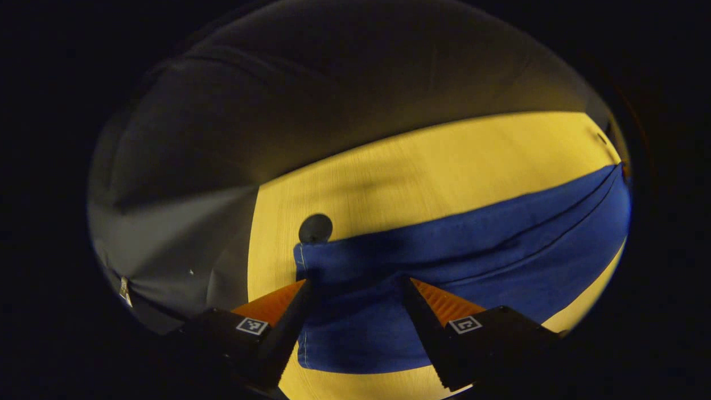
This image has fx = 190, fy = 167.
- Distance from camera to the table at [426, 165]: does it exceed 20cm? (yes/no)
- Yes.
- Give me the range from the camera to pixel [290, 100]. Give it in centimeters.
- 16.6cm.
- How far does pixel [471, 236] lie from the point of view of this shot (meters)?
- 0.191m.
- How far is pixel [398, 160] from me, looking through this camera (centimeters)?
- 29.6cm.
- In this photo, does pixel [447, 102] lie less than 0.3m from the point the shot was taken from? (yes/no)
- Yes.
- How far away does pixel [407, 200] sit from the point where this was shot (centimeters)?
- 25.7cm.
